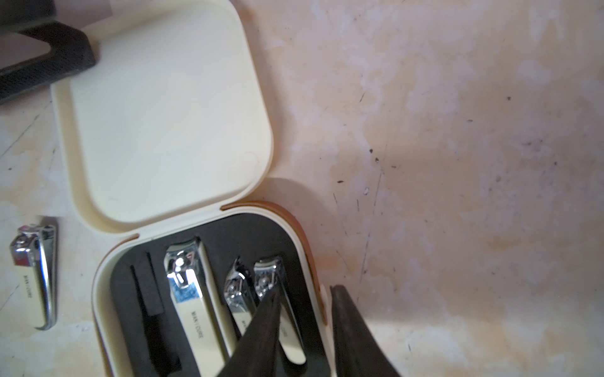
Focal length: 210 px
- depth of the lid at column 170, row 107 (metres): 0.115
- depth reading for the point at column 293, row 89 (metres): 0.119
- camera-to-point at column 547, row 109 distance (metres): 0.117
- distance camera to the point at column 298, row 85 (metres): 0.119
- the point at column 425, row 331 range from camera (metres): 0.119
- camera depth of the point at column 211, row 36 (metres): 0.117
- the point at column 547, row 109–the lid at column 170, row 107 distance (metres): 0.207
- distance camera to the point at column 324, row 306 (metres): 0.119
